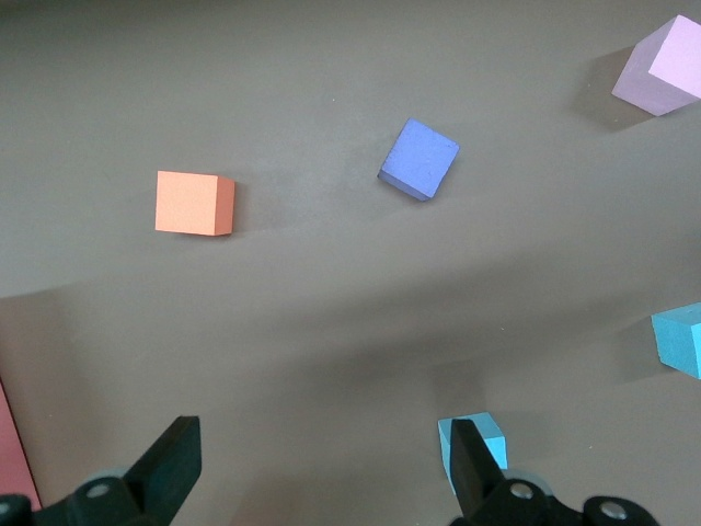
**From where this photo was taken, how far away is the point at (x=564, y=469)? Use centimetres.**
51.4 centimeters

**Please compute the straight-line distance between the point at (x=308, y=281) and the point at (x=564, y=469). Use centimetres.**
38.7 centimeters

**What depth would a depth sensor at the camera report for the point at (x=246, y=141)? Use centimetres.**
47.5 centimeters

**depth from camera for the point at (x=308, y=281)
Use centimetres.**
49.0 centimeters

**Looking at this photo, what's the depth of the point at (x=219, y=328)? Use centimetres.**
49.5 centimeters

